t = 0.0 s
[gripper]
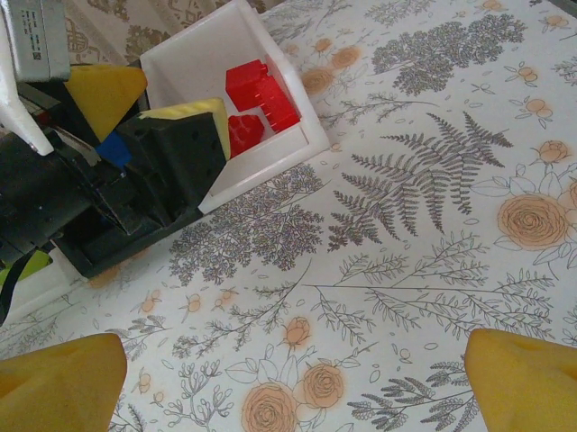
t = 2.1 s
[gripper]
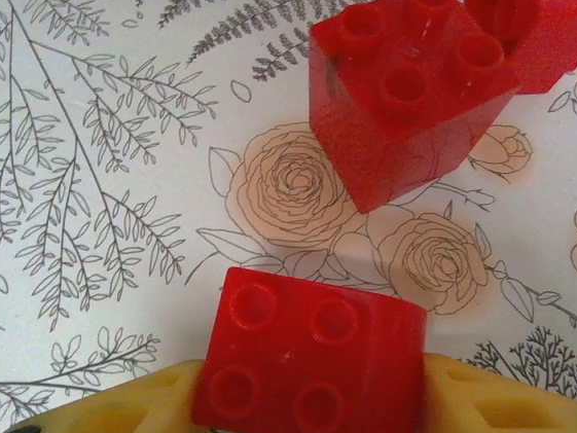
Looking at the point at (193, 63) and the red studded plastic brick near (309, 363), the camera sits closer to the red studded plastic brick near (309, 363).
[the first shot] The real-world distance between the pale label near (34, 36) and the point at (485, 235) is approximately 27.8cm.
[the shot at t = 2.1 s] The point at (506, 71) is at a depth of 7.6cm.
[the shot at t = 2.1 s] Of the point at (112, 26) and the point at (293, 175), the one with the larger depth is the point at (112, 26).
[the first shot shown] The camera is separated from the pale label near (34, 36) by 16.1cm.
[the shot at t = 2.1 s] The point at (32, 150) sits 12.1cm from the camera.
